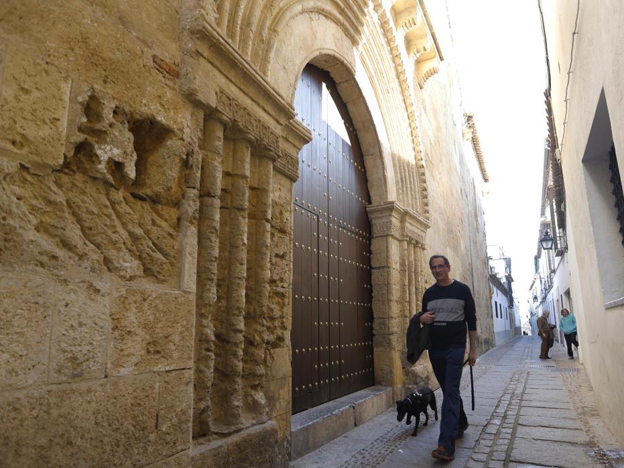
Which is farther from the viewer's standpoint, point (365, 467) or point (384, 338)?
point (384, 338)

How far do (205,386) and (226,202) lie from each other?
974 millimetres

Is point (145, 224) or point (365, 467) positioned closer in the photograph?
point (145, 224)

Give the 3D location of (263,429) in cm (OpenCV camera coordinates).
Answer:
(-26, 106, 252)

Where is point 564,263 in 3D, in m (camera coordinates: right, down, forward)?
(6.28, 0.74, 11.04)

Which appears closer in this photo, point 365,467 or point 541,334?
point 365,467

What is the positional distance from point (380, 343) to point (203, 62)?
12.5ft

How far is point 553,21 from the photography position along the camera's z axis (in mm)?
4341

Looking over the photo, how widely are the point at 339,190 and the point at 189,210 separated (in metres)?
2.96

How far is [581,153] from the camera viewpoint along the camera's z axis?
3.31 meters

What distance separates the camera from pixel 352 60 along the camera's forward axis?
16.3ft

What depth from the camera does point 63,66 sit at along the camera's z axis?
1.65 metres

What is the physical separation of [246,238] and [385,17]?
4.39 metres

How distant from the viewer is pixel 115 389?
167 cm

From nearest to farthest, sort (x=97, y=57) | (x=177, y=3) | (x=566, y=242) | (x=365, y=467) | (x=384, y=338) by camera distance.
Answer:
(x=97, y=57)
(x=177, y=3)
(x=365, y=467)
(x=384, y=338)
(x=566, y=242)

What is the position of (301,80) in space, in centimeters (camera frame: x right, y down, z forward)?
(-10, -146, 437)

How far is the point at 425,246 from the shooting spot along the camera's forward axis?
6.42 m

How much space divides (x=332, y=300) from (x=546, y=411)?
240 cm

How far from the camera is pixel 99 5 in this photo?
181cm

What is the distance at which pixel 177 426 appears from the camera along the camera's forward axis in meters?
1.90

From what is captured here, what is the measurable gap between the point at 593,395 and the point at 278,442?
13.7 feet

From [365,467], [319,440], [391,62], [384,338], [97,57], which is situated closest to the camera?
[97,57]

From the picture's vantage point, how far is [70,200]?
5.32 feet
